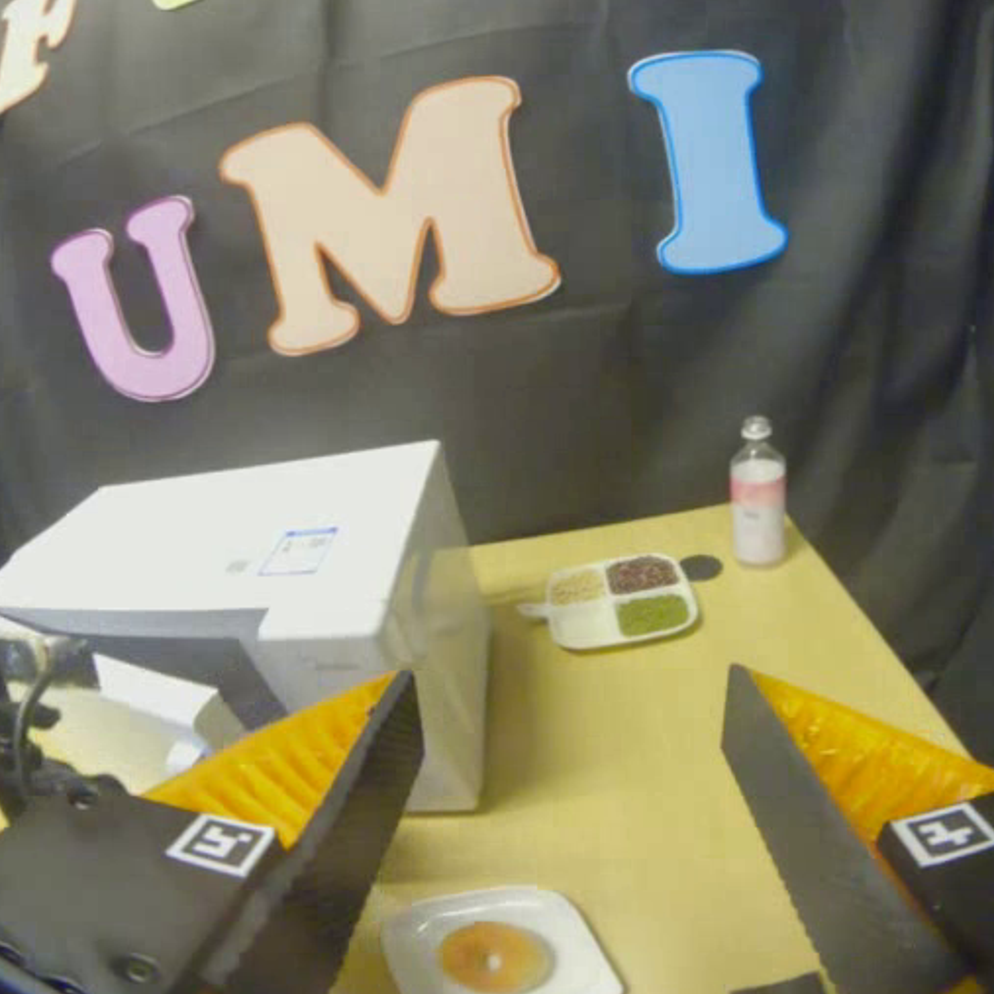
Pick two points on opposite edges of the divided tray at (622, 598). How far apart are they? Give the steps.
Actual size ~ 16.8 cm
Opposite edges: (541, 617), (693, 589)
Size in the image = sqrt((693 - 541)**2 + (617 - 589)**2) = 155 px
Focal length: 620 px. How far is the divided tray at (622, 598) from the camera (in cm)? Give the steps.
Depth = focal length * actual size / size in the image = 620 * 16.8 / 155 = 67.2 cm
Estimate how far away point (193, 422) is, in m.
0.74
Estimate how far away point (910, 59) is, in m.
0.55
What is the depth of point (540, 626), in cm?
64.1
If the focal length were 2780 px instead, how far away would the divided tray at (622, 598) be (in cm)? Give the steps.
Depth = focal length * actual size / size in the image = 2780 * 16.8 / 155 = 301.3 cm
